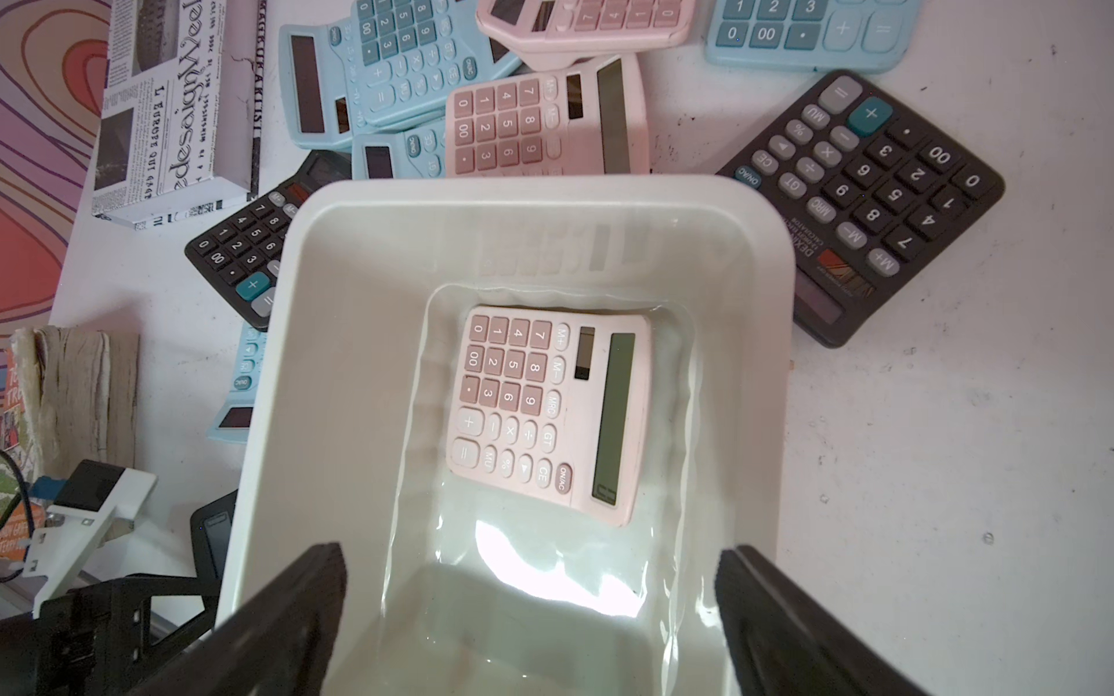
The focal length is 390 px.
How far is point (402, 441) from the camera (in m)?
0.263
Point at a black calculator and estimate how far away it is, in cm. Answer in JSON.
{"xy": [234, 254], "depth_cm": 31.6}
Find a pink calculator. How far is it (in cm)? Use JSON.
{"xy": [559, 122], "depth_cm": 28.5}
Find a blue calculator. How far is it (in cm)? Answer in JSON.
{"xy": [791, 35], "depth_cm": 26.0}
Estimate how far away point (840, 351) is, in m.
0.244
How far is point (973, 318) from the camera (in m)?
0.227
